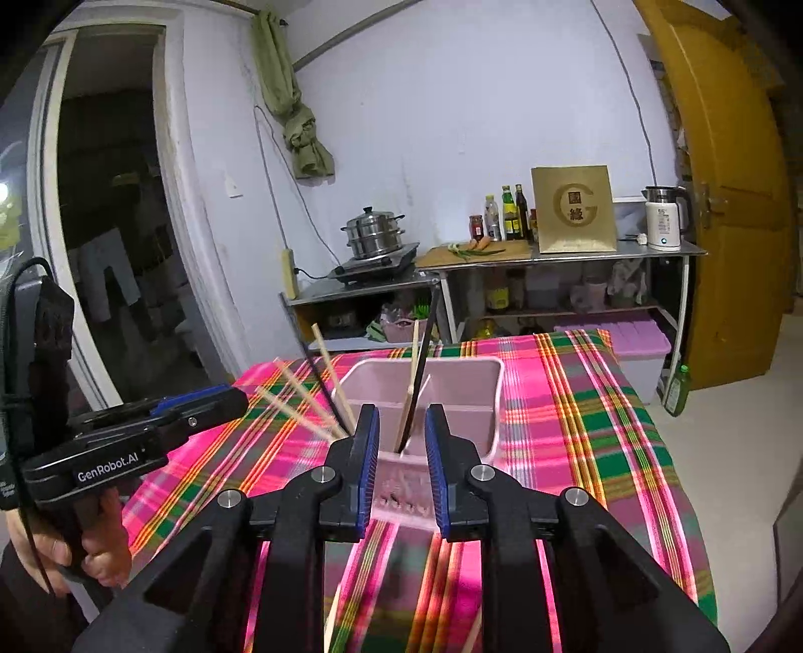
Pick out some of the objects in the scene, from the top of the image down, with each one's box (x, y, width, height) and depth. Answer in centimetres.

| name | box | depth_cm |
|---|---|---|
| gold paper bag | [531, 166, 86, 87] | 85.3 |
| green glass bottle | [502, 185, 20, 55] | 131.5 |
| wooden cutting board | [415, 241, 117, 27] | 121.3 |
| purple storage box | [555, 311, 116, 93] | 96.8 |
| pink plastic basket | [382, 318, 44, 26] | 128.1 |
| pink plastic basket | [341, 357, 163, 173] | 27.8 |

